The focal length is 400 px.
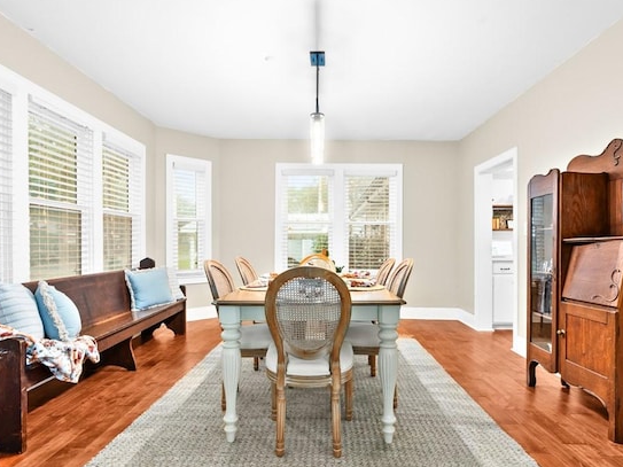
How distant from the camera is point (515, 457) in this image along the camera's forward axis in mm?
2018

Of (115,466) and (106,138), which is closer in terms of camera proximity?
(115,466)

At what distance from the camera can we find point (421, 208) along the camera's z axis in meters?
5.78

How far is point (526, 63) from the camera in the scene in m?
3.29

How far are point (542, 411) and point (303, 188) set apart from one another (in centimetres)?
407

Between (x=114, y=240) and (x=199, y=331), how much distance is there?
147 centimetres

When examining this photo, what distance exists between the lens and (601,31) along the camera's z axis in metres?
2.80

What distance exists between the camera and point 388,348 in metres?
2.19

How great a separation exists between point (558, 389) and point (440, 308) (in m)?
2.78

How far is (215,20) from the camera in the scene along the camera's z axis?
272 cm

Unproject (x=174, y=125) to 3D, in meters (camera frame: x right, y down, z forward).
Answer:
(-1.79, -1.42, 5.23)

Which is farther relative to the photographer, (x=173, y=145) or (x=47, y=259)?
(x=173, y=145)

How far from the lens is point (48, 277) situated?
11.0ft

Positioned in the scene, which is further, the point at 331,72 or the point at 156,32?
the point at 331,72

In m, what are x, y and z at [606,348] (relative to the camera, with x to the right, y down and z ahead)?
(1.69, 0.66, 2.25)

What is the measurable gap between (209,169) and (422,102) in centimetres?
306

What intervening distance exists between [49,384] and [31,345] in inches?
40.6

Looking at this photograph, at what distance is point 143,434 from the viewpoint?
2.27 meters

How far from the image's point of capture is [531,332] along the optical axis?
3161 millimetres

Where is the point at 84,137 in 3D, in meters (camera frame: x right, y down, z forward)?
(-2.19, -0.93, 3.85)

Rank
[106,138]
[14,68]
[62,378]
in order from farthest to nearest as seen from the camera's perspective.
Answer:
[106,138]
[14,68]
[62,378]

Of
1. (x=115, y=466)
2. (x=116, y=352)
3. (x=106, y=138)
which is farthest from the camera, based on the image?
(x=106, y=138)

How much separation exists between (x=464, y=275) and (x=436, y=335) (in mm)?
1167
